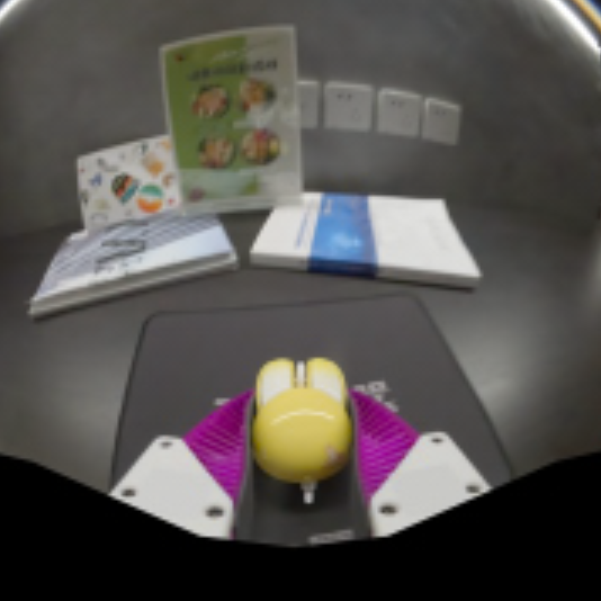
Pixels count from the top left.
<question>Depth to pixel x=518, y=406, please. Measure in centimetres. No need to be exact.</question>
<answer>Roughly 21 cm.</answer>
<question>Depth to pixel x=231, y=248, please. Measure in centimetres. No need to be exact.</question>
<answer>Somewhere near 38 cm.</answer>
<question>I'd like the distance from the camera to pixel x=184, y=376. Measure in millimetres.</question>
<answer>Approximately 235 mm.</answer>
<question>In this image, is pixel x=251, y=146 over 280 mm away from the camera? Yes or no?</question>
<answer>Yes.</answer>
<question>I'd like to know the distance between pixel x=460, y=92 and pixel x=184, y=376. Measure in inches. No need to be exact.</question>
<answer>They're about 27 in apart.</answer>
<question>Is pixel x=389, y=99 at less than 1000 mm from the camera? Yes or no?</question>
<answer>Yes.</answer>
